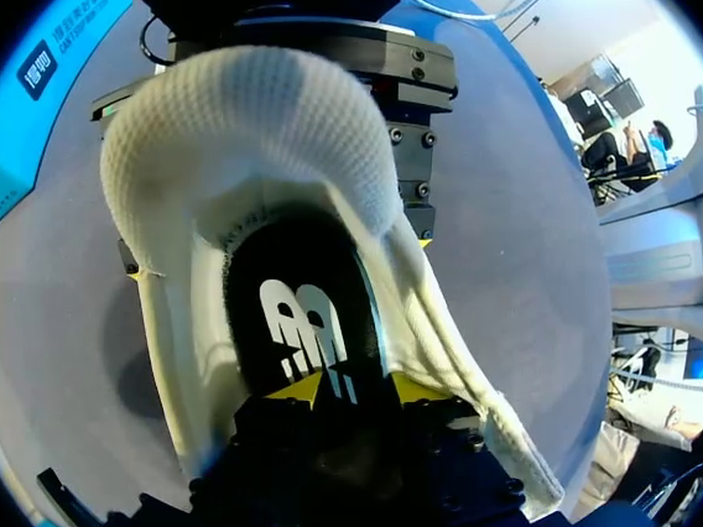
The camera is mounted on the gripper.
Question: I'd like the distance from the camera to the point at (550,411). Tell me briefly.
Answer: Relative to the camera, the point at (550,411) sits at a depth of 6.9 inches.

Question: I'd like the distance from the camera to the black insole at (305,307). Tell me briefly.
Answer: Relative to the camera, the black insole at (305,307) sits at a depth of 3.9 inches.

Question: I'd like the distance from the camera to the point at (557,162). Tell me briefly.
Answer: Relative to the camera, the point at (557,162) sits at a depth of 8.9 inches.

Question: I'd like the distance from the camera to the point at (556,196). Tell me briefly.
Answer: Relative to the camera, the point at (556,196) sits at a depth of 8.4 inches.

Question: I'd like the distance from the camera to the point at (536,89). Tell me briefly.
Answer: Relative to the camera, the point at (536,89) sits at a depth of 10.0 inches.

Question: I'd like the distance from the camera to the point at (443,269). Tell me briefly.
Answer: Relative to the camera, the point at (443,269) sits at a depth of 6.3 inches.

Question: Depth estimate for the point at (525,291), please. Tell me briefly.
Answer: The depth of the point at (525,291) is 7.0 inches.

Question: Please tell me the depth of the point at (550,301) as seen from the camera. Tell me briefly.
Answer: Seen from the camera, the point at (550,301) lies at a depth of 7.4 inches.

